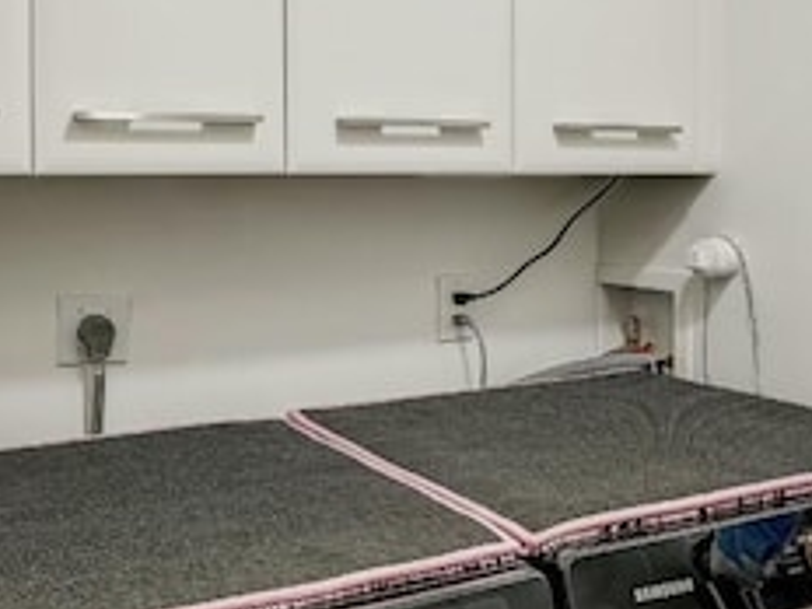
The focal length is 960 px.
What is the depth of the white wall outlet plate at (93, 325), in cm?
152.9
